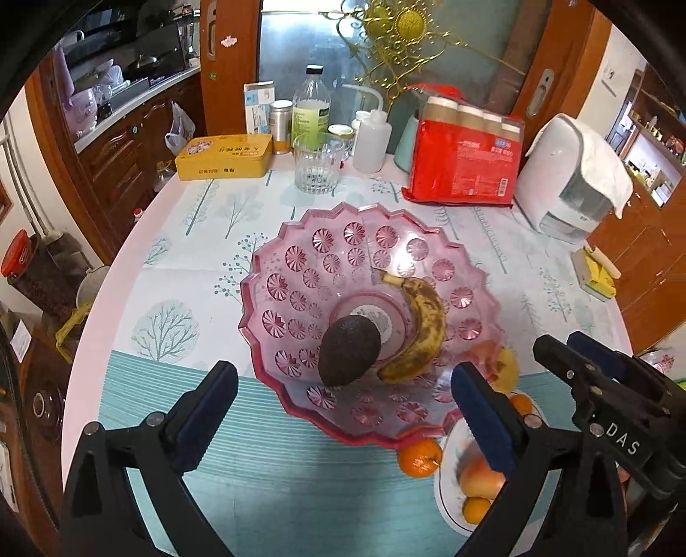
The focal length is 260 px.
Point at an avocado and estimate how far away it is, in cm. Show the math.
Pixel: (351, 345)
Opposite edges: (320, 348), (378, 355)
Apparent size = √((378 − 320)² + (355 − 348)²) = 58 px
Actual size ≈ 5.4 cm
Distance = focal length × actual size ÷ apparent size = 260 × 5.4 ÷ 58 = 24.2 cm
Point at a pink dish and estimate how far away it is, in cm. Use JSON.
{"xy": [315, 275], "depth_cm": 31.3}
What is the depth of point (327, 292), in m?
0.318
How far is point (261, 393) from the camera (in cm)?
25.1
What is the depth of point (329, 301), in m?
0.316
